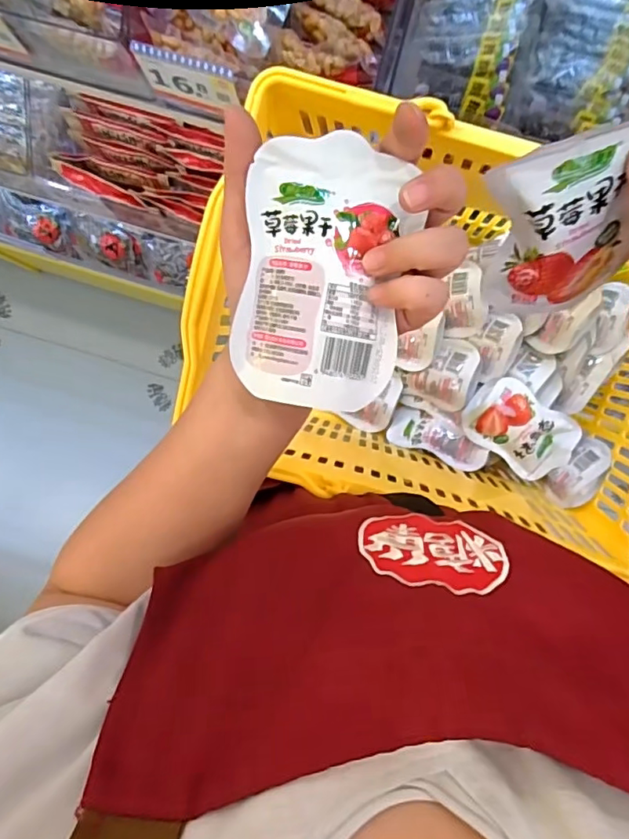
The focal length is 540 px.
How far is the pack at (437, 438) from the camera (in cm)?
62.8
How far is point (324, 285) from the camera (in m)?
0.254
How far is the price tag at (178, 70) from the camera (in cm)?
47.9
